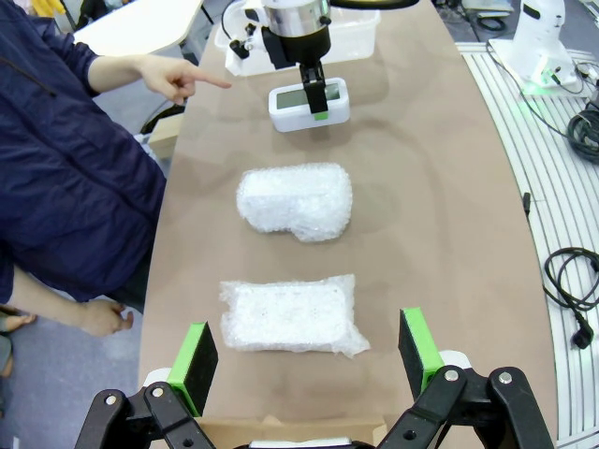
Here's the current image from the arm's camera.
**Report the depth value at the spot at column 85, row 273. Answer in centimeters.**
About 52.6cm

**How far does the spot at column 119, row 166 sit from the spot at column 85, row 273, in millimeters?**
About 208mm

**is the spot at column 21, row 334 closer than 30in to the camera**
No

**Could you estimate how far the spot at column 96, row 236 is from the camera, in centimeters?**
About 52.5cm

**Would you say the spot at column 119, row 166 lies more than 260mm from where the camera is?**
Yes

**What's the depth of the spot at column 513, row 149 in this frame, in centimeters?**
About 63.5cm

